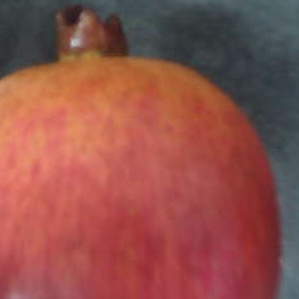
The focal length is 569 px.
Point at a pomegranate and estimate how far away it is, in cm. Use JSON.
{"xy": [98, 207], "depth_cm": 9.2}
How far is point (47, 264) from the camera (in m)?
0.090
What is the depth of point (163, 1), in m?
0.162
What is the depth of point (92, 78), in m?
0.106
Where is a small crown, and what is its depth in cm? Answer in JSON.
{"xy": [90, 33], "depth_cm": 11.9}
